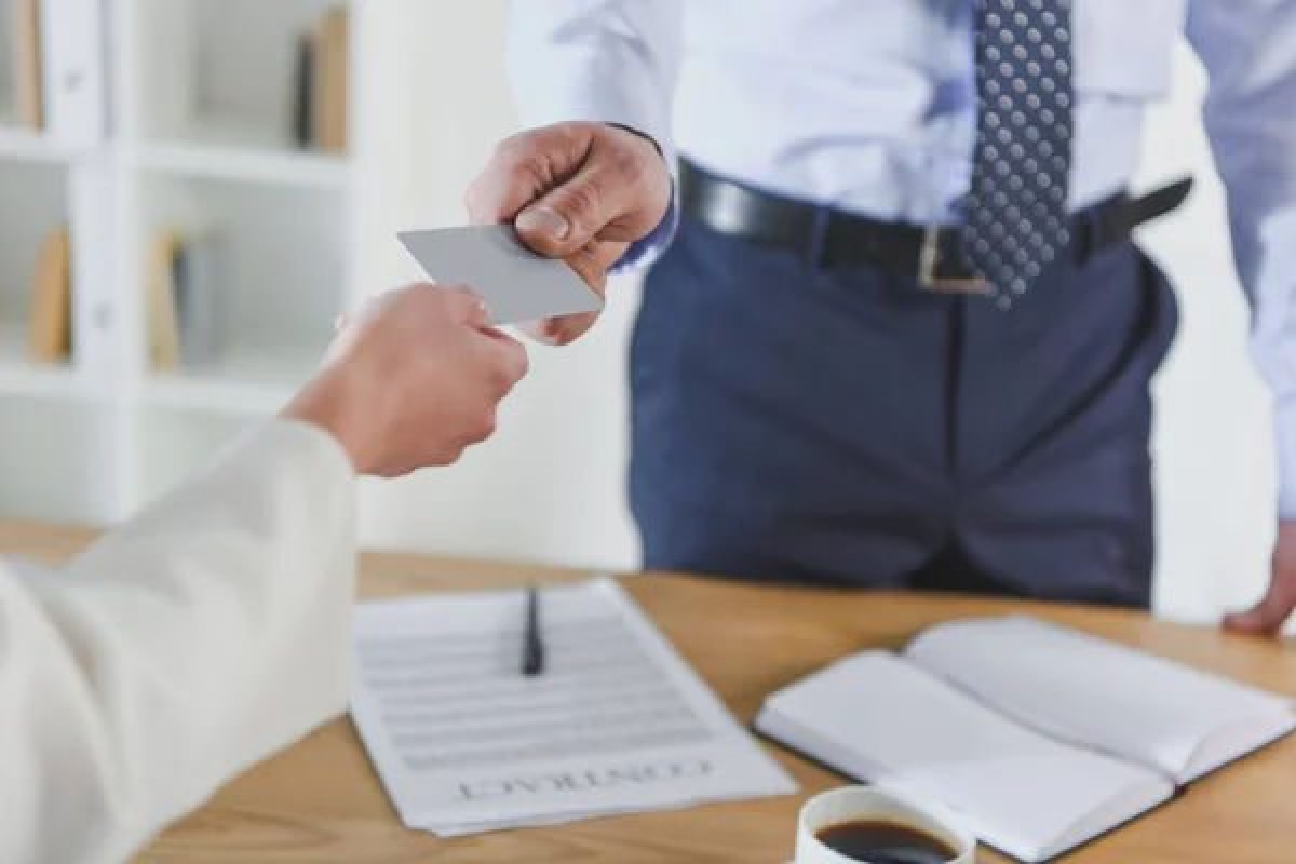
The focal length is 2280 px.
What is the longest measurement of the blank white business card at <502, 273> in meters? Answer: 0.10
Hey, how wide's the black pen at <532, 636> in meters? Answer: 0.01
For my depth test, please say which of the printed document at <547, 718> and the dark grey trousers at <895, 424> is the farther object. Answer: dark grey trousers
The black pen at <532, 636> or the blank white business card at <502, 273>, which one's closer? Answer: blank white business card
